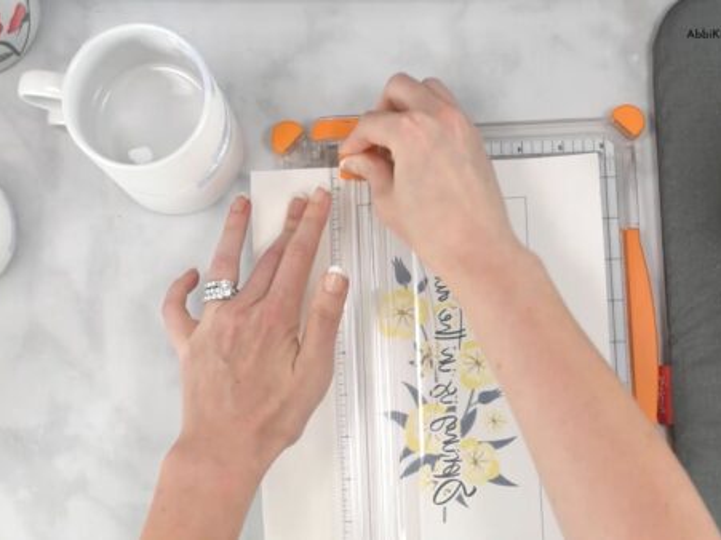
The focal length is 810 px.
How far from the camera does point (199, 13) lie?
2.01ft

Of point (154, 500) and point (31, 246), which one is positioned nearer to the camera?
point (154, 500)

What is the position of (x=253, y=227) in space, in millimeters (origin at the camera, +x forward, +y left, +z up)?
(576, 76, 30)

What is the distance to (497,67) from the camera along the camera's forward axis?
23.7 inches

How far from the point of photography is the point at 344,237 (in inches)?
22.5

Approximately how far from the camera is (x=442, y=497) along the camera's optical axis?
1.79 ft

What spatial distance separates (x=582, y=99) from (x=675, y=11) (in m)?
0.09

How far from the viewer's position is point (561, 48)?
60 cm

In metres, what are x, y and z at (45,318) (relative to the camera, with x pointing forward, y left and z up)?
(0.59, 0.23, -0.04)

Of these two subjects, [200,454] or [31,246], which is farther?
[31,246]

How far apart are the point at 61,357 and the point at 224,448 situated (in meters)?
0.17

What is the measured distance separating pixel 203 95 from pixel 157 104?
0.04 metres

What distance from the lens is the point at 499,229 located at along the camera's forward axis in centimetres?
48

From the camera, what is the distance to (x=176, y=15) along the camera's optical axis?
0.61 m

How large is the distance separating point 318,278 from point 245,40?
0.63 feet

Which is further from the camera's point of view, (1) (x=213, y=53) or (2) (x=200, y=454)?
(1) (x=213, y=53)

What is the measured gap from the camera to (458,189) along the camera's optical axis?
0.48 m

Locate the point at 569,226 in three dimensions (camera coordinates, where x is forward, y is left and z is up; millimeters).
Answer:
(569, -148, 31)

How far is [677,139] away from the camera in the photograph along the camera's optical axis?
1.91ft

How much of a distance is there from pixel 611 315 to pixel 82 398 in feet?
1.25

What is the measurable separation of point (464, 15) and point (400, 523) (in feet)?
1.22
